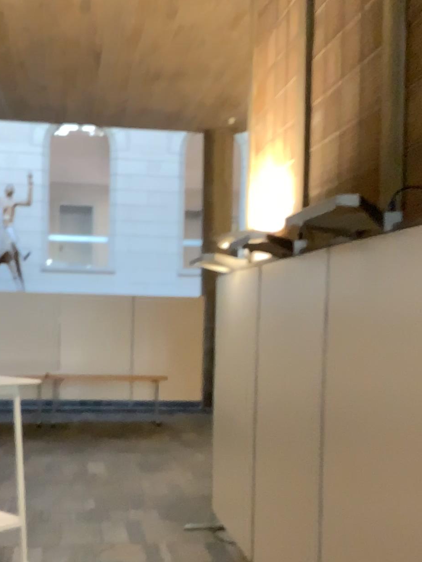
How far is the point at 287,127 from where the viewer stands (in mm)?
4744

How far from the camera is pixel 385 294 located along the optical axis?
2.65 m

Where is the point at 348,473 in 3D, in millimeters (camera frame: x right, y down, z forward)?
(539, 758, 2869)

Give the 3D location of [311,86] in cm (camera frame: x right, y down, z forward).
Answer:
(56, -109, 424)

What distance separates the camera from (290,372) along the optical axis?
3640 millimetres

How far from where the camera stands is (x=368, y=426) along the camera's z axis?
8.89ft

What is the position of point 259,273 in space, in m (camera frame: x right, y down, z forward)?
(0.29, -0.04, 4.33)

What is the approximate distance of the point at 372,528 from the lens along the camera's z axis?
263 centimetres

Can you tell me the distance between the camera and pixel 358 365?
2834 millimetres

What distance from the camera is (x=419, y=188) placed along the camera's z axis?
2.95 metres

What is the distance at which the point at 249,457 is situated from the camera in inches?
173

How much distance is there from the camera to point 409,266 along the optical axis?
2.49 metres
